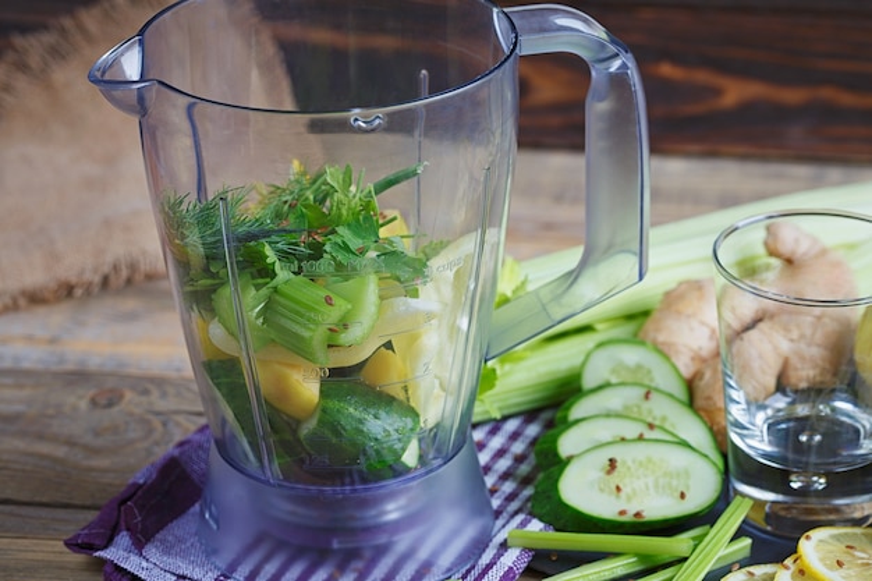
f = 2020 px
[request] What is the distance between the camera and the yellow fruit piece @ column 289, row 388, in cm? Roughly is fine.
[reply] 70 cm
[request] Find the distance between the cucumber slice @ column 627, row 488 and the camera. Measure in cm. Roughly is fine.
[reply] 75 cm
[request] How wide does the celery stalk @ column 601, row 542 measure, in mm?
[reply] 7 mm
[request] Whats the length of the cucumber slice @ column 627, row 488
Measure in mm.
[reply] 71 mm
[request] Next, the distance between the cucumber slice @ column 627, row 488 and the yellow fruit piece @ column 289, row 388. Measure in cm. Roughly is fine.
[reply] 14 cm
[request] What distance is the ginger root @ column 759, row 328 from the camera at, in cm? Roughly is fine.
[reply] 74 cm
